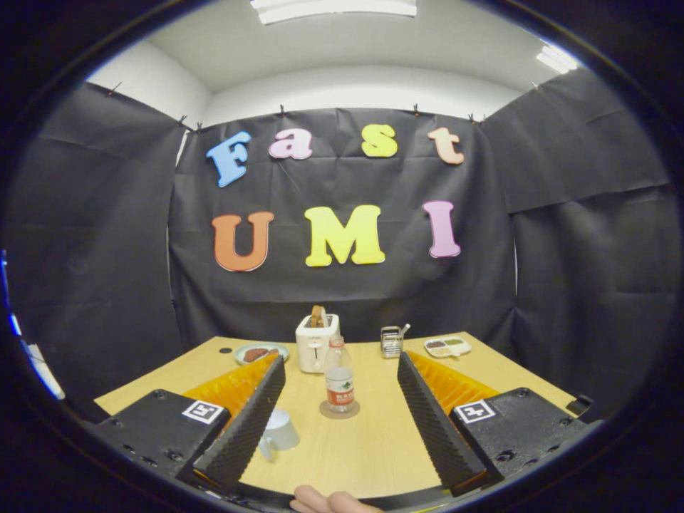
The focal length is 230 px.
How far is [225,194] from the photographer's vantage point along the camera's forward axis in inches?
41.70

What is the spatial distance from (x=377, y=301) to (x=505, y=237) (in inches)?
30.98

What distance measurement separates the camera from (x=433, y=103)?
1.141 m

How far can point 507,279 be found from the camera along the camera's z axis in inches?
39.05

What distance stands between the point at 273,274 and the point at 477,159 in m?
1.305

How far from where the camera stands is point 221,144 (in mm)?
1090

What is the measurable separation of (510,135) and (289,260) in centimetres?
143.9

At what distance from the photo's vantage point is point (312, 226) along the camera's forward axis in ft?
3.381

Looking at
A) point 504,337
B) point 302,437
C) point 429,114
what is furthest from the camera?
point 429,114

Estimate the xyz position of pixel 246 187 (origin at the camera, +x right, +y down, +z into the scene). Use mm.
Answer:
(-476, -404, 1061)

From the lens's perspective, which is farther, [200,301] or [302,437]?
[200,301]

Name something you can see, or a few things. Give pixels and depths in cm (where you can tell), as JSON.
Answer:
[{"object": "bottle", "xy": [339, 375], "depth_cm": 41.4}, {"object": "white toaster", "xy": [316, 343], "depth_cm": 59.5}, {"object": "wooden table", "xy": [363, 449]}, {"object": "small metal holder", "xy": [391, 341], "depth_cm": 71.7}, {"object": "plate", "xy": [261, 351]}, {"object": "pale cup", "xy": [280, 431], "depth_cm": 26.6}]

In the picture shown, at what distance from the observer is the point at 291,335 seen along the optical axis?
0.963 m

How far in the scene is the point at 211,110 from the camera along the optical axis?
1223 mm

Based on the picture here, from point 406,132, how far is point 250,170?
87.6 centimetres

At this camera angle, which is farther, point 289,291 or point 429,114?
point 429,114

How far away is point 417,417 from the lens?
8.7 centimetres

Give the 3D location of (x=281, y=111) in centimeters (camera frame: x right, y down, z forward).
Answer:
(-36.1, -101.3, 112.2)
